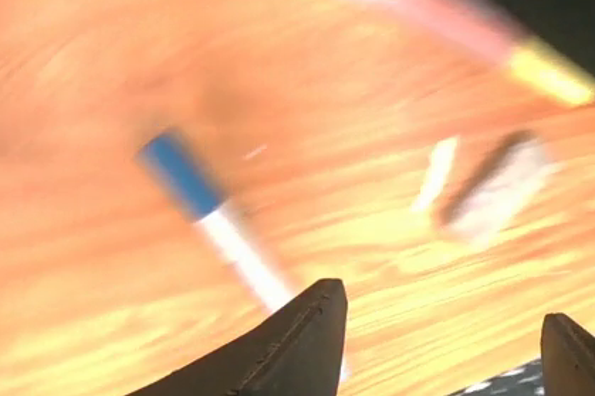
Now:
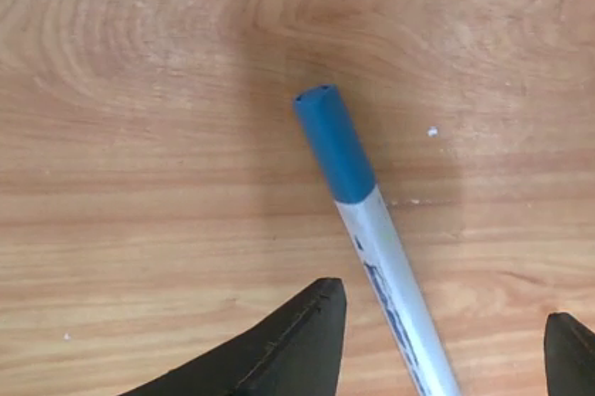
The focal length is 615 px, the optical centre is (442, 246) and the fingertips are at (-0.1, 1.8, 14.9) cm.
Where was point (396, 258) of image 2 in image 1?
[256, 254]
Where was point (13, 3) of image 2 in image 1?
out of view
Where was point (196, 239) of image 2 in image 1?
[92, 273]
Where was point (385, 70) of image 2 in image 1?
[207, 114]
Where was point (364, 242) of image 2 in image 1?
[219, 247]
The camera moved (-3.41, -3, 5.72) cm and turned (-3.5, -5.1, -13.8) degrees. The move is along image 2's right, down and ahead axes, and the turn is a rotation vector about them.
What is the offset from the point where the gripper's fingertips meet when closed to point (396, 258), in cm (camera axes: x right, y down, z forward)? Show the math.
Same point in image 1: (256, 254)
Lens distortion: small
Without the rotation = (256, 254) rotated by (3.5, 5.1, 13.8) degrees = (321, 180)
Parallax in y = 180 - 258 = -78 px
Pixels from centre = 180 - 246 = -66 px
Depth = (focal length · move down - pixels from centre · move ahead) / parallax = (615 · (-3) - (-66) · 5.72) / (-78) = (-1845 - (-377.52)) / (-78) = -1467.48 / (-78) = 18.8 cm
Right of the camera = (x - centre x) · depth / focal length = (396 - 442) · 18.8 / 615 = -1.4 cm
Down from the camera = (y - centre y) · depth / focal length = (258 - 246) · 18.8 / 615 = 0.4 cm
Offset = (right, down, depth) - fingertips = (-1.4, 0.4, 18.8) - (-0.1, 1.8, 14.9) = (-1.3, -1.4, 3.9) cm
Would the fingertips close on that exact spot? no
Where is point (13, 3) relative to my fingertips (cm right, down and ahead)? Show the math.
Same point in image 1: out of view, so can't triangulate
Depth ≈ 13.9 cm
Right of the camera ≈ -9.9 cm
Down from the camera ≈ -5.6 cm
Offset = (right, down, depth) - fingertips = (-9.9, -5.6, 13.9) - (-0.1, 1.8, 14.9) = (-9.8, -7.4, -1.0) cm
Would the fingertips close on that exact spot? no
